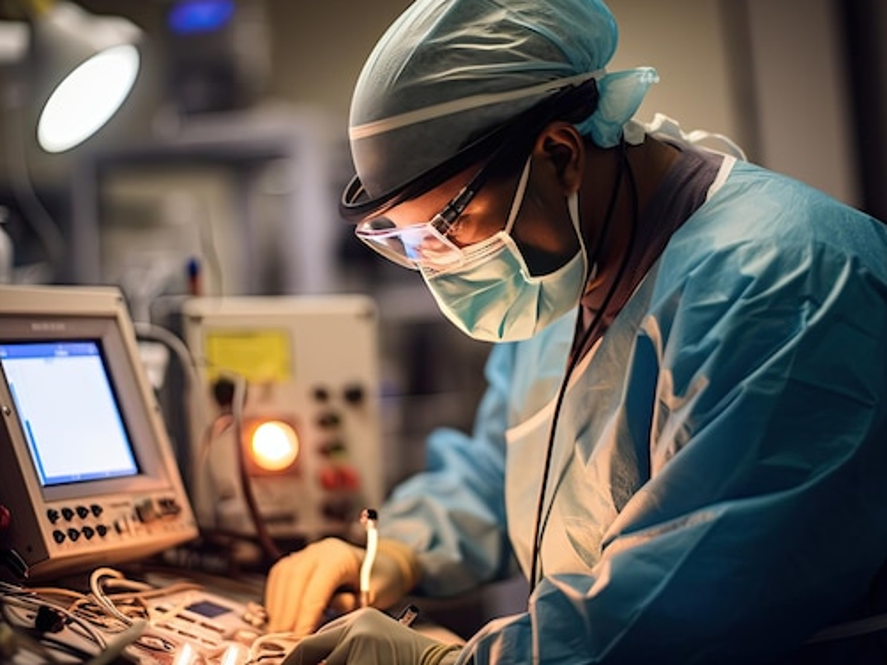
Query: How far is the surgical cap seen at (485, 66) from where the picture was taken in meters? Just the number.
Result: 1.44
Query: How far is the medical monitor seen at (60, 423) from where the picture was taken in meters? Just the number.
Result: 1.58
Query: How far is the surgical mask seen at (507, 285) from where the picture was taken in meters? Just the number.
Result: 1.53
Query: How far is the overhead surgical lamp seen at (53, 59) from where the picture was taken in meters? Just the number.
Result: 1.83
